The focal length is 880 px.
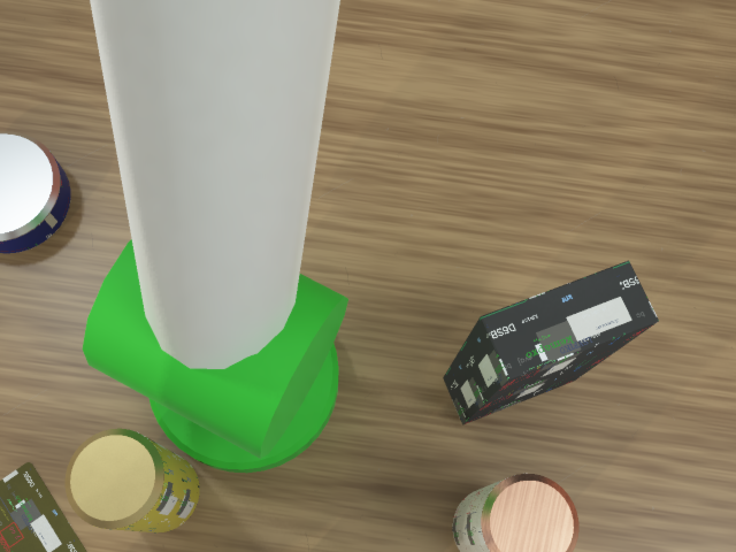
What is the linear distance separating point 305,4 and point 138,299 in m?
0.233

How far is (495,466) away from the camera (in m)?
0.609

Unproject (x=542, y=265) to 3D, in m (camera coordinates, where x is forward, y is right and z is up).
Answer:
(0.654, 0.130, 0.008)

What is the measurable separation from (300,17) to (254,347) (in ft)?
0.689

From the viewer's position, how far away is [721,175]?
680mm

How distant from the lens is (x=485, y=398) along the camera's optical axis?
515mm

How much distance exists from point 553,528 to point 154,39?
341 mm

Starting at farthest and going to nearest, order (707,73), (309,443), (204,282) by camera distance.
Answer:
(707,73) → (309,443) → (204,282)

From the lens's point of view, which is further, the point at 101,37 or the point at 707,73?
the point at 707,73

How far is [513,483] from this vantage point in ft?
1.557

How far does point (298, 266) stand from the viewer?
0.403 m

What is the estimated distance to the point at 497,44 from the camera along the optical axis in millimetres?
708

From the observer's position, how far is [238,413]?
43.6cm

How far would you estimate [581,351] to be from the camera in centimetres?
45.5

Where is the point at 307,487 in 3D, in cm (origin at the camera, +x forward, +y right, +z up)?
(60.1, -4.1, -14.5)

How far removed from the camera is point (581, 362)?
1.689ft

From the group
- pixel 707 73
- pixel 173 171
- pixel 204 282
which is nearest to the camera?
pixel 173 171

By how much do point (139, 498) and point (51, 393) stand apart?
0.183m

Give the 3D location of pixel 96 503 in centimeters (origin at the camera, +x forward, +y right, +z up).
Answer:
(46.5, -14.4, -12.0)

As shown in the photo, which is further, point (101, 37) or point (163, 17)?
point (101, 37)

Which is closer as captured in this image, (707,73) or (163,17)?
(163,17)

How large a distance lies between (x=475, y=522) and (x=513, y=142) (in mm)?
313

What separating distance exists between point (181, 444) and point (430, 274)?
216 millimetres
